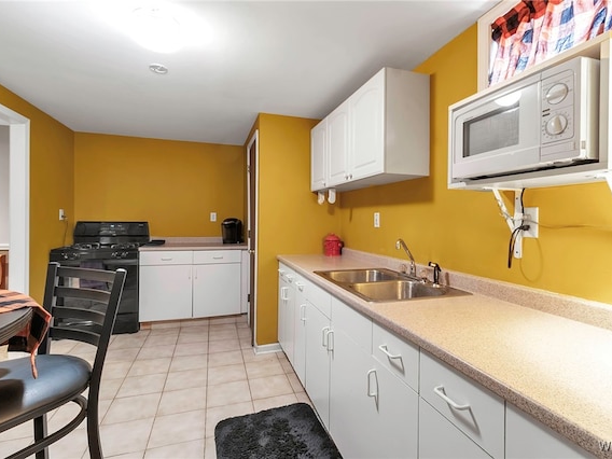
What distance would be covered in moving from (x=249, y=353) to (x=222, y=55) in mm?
2424

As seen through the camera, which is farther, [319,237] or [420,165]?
[319,237]

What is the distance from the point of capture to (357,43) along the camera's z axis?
181cm

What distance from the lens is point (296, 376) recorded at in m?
2.51

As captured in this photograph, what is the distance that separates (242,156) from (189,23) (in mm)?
2768

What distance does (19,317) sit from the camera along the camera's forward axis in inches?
41.3

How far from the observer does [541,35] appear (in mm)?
1264

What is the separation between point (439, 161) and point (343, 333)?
1118mm

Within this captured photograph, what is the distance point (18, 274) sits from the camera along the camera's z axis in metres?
2.83

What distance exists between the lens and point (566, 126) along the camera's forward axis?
83 cm

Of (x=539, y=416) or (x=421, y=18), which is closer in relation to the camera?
(x=539, y=416)

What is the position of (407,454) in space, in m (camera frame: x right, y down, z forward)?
(0.33, 0.73, 1.03)

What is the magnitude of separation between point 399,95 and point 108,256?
3236 millimetres

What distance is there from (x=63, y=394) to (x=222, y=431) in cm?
98

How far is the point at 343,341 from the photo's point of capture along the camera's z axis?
1553 millimetres

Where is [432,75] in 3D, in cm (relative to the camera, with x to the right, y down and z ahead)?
(77, -93, 191)

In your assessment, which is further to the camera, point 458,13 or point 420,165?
point 420,165

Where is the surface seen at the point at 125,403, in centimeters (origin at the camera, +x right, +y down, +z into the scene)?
(-118, 114, 216)

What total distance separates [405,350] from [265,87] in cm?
211

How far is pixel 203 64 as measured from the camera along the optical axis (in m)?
2.09

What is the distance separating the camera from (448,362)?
0.83 m

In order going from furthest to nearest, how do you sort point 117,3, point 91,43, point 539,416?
point 91,43 → point 117,3 → point 539,416

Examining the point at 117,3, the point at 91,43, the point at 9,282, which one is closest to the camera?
the point at 117,3
